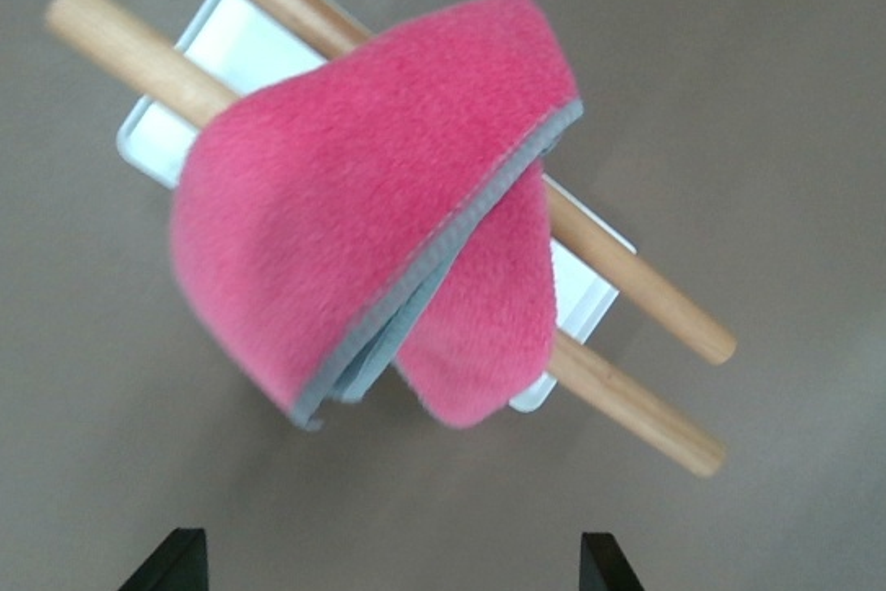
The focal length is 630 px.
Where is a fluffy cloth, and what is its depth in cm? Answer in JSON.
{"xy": [335, 193], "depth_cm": 15.7}
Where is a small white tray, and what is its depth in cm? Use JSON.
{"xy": [232, 38], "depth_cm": 27.6}
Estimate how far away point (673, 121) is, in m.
0.338
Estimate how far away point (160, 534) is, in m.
0.314
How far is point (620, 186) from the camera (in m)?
0.338
